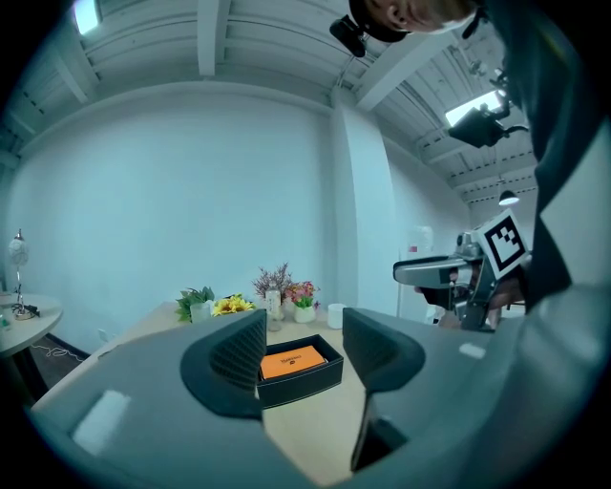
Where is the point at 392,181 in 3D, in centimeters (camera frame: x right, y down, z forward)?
(120.6, -83.3, 172.0)

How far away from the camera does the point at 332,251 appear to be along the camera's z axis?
125.4 cm

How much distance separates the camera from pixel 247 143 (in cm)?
100.4

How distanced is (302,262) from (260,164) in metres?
0.855

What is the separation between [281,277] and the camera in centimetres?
69.9

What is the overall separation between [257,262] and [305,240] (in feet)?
1.373

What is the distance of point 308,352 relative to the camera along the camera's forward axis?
32.4cm

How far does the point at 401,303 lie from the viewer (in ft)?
4.197

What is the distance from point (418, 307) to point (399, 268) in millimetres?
1484

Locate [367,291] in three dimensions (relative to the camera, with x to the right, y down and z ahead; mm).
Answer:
(476, 382, 1027)

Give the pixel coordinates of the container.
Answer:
[308,379]

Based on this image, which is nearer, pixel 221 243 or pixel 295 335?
pixel 295 335

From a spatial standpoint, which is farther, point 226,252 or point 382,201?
point 382,201

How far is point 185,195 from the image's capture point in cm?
82.8

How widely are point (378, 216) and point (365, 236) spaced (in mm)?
249

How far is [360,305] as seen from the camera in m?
1.001

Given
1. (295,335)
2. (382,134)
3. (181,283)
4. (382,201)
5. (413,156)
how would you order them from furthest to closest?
(413,156) → (382,134) → (382,201) → (181,283) → (295,335)

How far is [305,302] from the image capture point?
66.7cm
